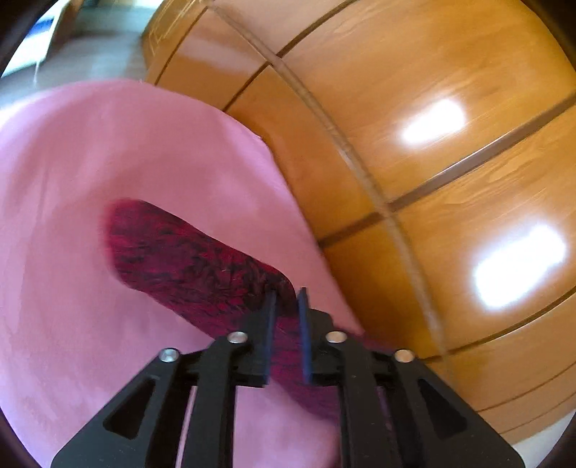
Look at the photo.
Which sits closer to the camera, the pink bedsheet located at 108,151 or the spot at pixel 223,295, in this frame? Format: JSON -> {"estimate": "spot at pixel 223,295"}
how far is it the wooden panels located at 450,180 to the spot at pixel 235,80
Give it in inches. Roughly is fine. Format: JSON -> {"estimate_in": 20}
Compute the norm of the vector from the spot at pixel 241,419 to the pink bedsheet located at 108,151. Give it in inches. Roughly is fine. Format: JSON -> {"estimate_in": 13}
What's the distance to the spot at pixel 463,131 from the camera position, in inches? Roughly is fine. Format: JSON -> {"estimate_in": 9}
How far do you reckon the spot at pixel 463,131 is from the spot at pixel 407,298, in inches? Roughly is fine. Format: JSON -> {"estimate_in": 13}
